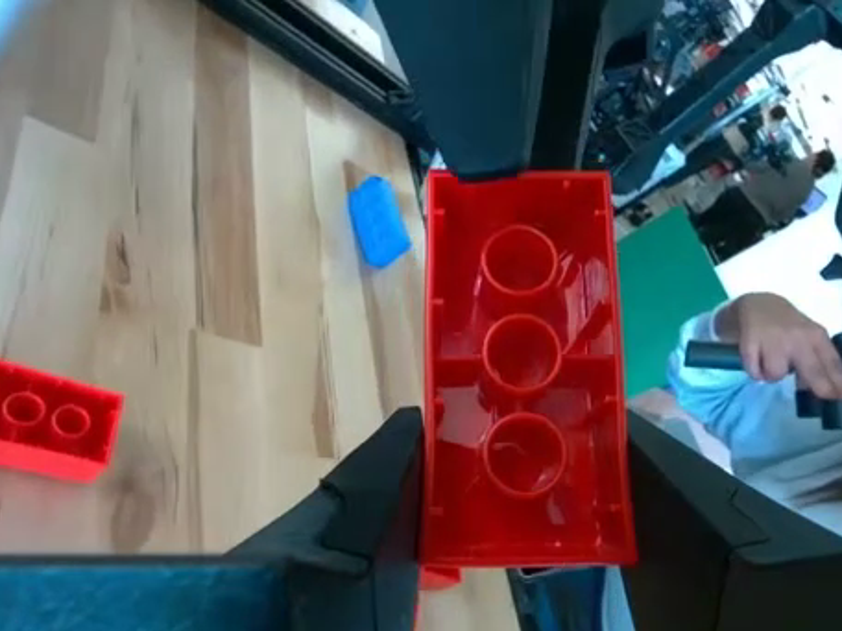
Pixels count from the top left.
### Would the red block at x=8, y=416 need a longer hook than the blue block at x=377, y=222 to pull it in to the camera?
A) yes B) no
B)

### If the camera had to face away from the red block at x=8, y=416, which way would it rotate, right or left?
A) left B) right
B)

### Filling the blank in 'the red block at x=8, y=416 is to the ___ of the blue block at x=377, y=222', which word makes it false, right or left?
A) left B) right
B)

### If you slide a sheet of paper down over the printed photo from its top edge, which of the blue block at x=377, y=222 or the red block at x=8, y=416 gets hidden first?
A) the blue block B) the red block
A)

